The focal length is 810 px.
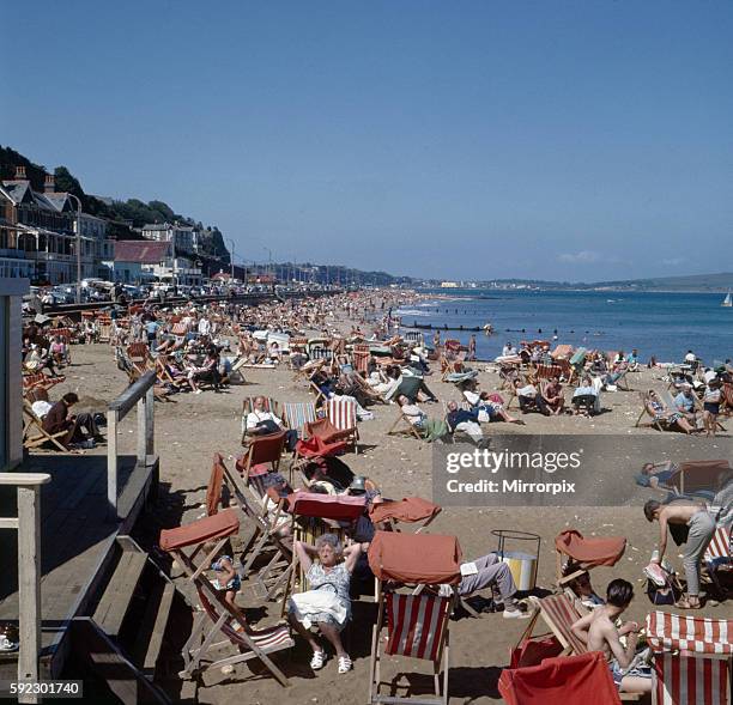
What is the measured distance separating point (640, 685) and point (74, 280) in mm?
72055

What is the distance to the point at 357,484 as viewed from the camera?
7305 millimetres

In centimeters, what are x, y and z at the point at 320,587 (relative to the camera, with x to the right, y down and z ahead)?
(-30, 154, 530)

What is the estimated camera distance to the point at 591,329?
74.0 meters

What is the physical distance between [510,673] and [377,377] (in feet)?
48.5

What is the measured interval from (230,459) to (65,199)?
70667 millimetres

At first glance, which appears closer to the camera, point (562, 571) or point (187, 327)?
point (562, 571)

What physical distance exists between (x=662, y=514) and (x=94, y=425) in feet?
24.9

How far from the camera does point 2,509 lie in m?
5.76

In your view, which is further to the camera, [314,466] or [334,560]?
[314,466]

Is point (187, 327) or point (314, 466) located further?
point (187, 327)

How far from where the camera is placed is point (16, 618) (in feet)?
13.7

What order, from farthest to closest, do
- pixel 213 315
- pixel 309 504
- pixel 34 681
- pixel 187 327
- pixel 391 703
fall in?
pixel 213 315 > pixel 187 327 > pixel 309 504 > pixel 391 703 > pixel 34 681

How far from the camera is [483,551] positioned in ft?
23.9

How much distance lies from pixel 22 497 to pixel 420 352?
65.9 feet

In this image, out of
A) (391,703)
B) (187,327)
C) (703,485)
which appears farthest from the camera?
(187,327)

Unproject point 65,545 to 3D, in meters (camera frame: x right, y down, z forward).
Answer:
(-2.03, 1.30, 5.45)

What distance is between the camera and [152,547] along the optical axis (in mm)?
7066

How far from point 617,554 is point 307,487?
281cm

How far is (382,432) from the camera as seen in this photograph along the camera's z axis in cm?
1297

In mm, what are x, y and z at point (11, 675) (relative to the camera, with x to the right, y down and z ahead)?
(-1662, 1513, 3773)

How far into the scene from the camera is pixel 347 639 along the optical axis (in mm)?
5566

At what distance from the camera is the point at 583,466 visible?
10164 mm
